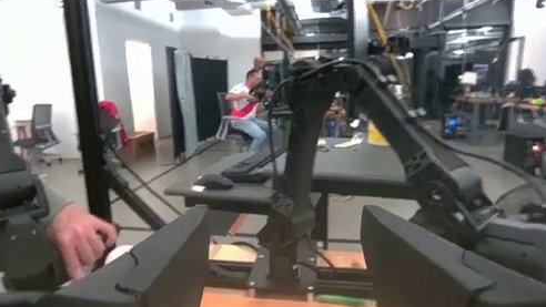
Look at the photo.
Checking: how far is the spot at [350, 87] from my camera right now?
Approx. 0.51m
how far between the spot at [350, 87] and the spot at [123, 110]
Approx. 5.43m
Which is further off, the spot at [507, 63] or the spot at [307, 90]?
The spot at [507, 63]
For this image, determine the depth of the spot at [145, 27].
Approx. 5.48m
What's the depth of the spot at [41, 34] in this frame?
Approx. 4.83m
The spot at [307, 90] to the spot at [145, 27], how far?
Approx. 5.64m
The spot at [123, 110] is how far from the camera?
Approx. 5.36m
